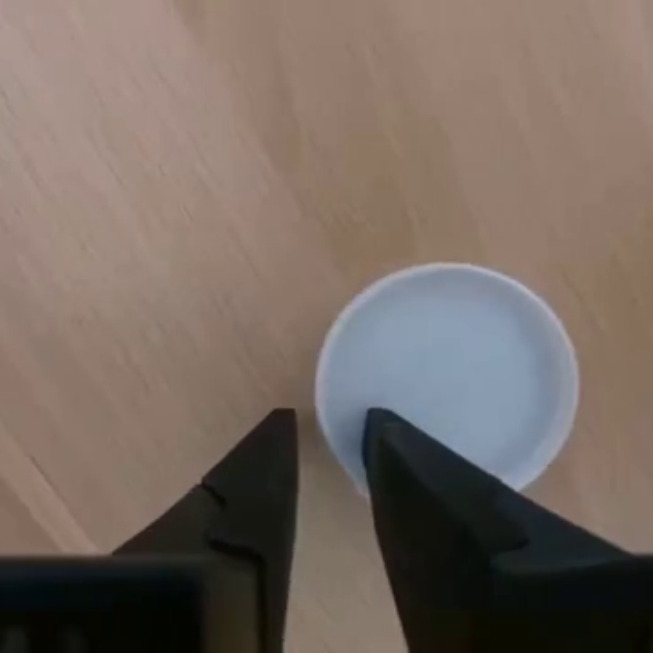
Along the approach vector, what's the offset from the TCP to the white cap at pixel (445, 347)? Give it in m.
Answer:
0.025 m in the pointing direction.
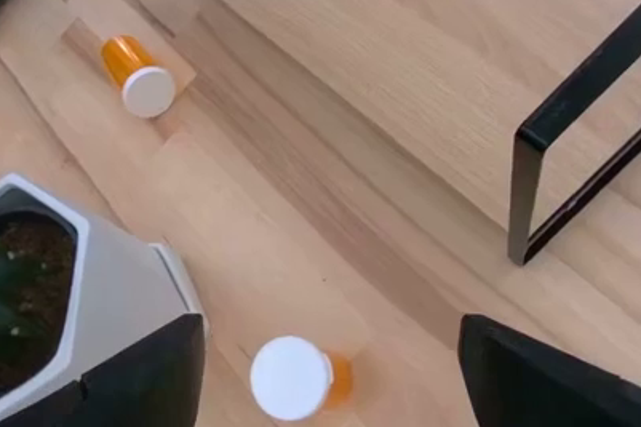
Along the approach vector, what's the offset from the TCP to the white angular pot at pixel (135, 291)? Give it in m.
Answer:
0.186 m in the pointing direction.
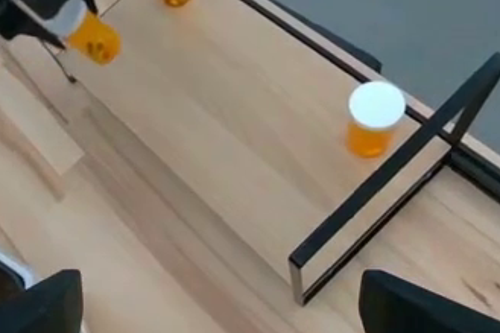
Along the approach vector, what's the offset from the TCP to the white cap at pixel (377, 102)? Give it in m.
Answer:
0.318 m in the pointing direction.
